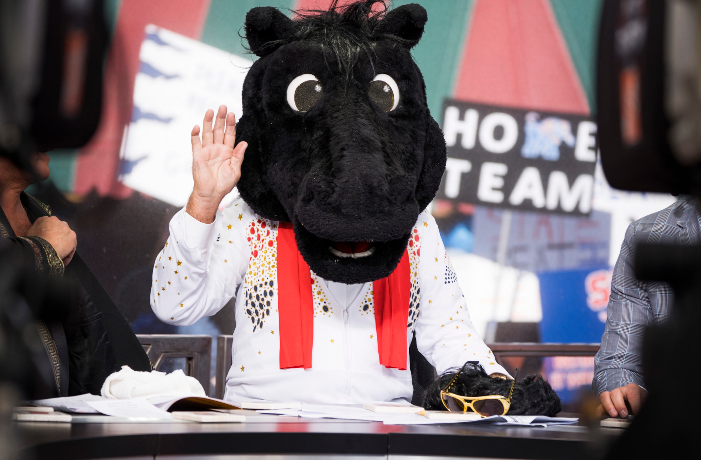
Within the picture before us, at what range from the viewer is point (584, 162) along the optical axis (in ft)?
10.7

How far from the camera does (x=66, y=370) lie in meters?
1.56

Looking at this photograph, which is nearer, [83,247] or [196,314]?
[196,314]

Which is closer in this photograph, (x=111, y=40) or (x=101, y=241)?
(x=111, y=40)

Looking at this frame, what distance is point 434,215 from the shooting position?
316 centimetres

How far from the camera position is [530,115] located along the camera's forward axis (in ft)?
10.6

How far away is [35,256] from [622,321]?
1.37m

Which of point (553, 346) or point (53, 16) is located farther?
point (553, 346)

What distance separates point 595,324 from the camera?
317cm

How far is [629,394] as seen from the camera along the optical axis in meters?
1.45

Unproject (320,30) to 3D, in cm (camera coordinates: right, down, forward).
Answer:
(-7, -44, 146)

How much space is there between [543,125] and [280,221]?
2.09 m

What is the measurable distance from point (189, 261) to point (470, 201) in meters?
2.03

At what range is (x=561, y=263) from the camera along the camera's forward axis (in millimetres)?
3182

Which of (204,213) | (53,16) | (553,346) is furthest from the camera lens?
(553,346)

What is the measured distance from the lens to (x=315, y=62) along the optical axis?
1.37m

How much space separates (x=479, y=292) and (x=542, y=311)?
12.4 inches

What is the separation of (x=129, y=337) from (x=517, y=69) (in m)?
2.29

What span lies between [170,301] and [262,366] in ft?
0.79

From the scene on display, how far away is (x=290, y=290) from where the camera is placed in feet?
4.79

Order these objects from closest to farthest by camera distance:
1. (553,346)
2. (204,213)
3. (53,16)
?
(53,16) < (204,213) < (553,346)

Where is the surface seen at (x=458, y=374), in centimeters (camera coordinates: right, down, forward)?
(20, 27, 124)

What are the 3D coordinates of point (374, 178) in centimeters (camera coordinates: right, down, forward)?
(4, -9, 116)
